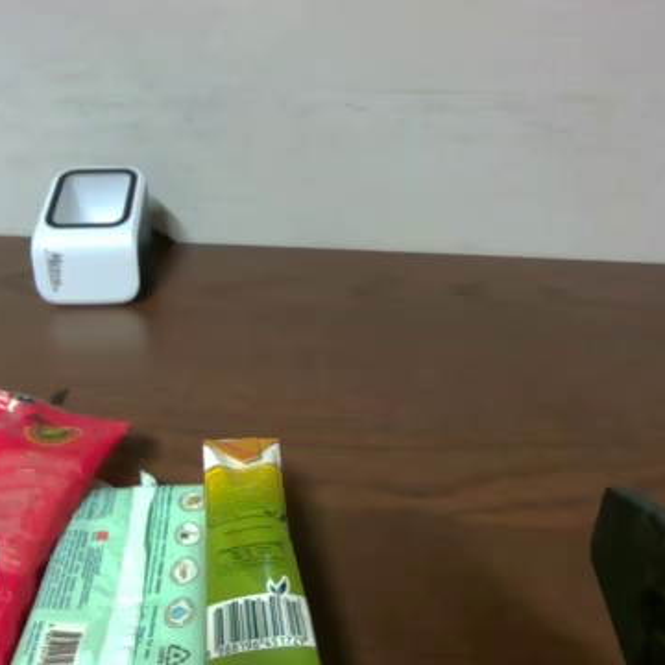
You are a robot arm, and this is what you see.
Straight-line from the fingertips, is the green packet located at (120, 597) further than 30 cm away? Nope.
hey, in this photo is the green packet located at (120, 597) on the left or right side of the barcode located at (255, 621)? Left.
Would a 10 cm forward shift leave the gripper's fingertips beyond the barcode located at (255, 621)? Yep.
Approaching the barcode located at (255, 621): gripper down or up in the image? Down.
